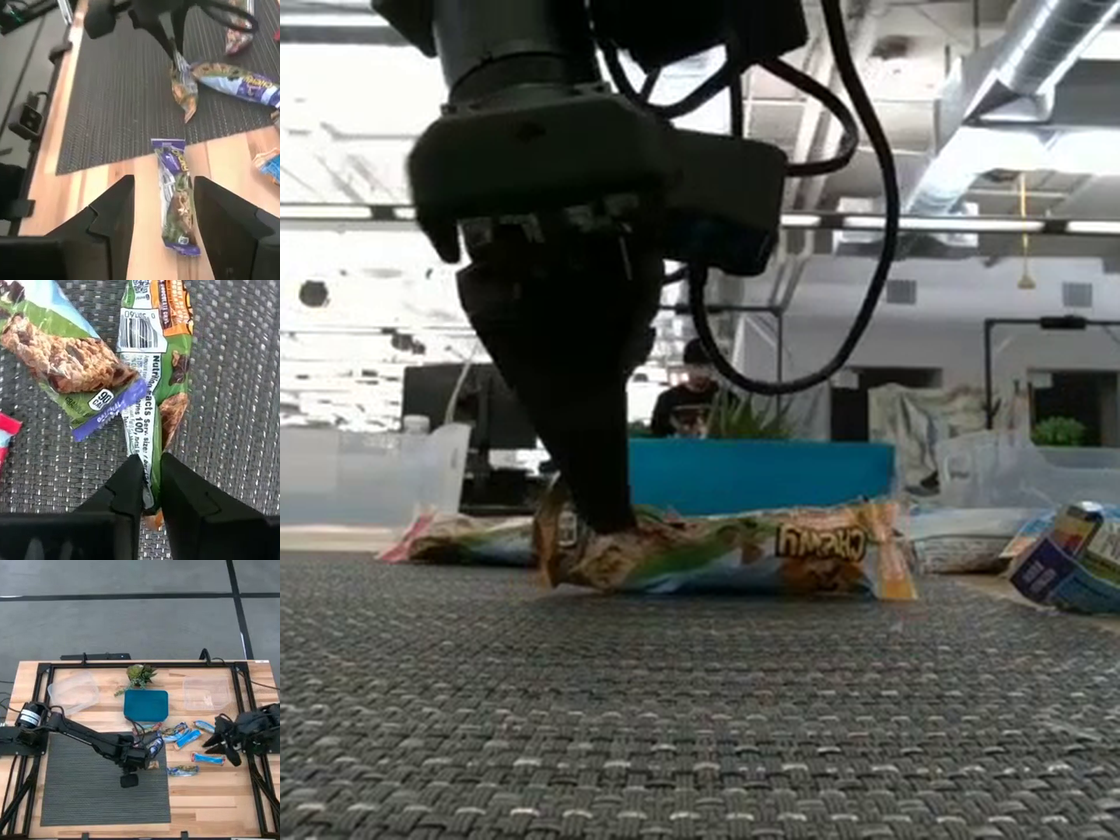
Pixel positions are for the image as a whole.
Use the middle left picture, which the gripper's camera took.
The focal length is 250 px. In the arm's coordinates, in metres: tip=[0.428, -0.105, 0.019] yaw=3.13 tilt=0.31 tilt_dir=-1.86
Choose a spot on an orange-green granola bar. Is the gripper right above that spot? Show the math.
Orange-green granola bar: pixel (156, 373)
Going straight down, the gripper lands at: (144, 456)
Offset right in the image ≈ 0.002 m
Offset up in the image ≈ 0.040 m
Image right, in the arm's axes = (cos(yaw), sin(yaw)) = (cos(3.13), sin(3.13)) = (-1.000, 0.012)
Image up, in the arm's axes = (-sin(yaw), cos(yaw)) = (-0.012, -1.000)
Move = offset right × image right + offset up × image up = 0.002 × (-1.000, 0.012) + 0.040 × (-0.012, -1.000) = (-0.002, -0.040) m
New position = tip + move = (0.428, -0.105) + (-0.002, -0.040) = (0.426, -0.145) m
Distance to move = √((-0.002)² + (-0.040)²) = 0.040 m
Lined up (within 0.02 m)? 0.040 ≥ 0.02, so no
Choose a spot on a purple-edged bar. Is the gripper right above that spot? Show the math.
Purple-edged bar: pixel (54, 354)
Going straight down, the gripper lands at: (144, 456)
Offset right in the image ≈ -0.041 m
Offset up in the image ≈ 0.048 m
Image right, in the arm's axes = (cos(yaw), sin(yaw)) = (cos(3.13), sin(3.13)) = (-1.000, 0.012)
Image up, in the arm's axes = (-sin(yaw), cos(yaw)) = (-0.012, -1.000)
Move = offset right × image right + offset up × image up = -0.041 × (-1.000, 0.012) + 0.048 × (-0.012, -1.000) = (0.040, -0.048) m
New position = tip + move = (0.428, -0.105) + (0.040, -0.048) = (0.468, -0.153) m
Distance to move = √(0.040² + (-0.048)²) = 0.062 m
Lined up (within 0.02 m)? 0.062 ≥ 0.02, so no
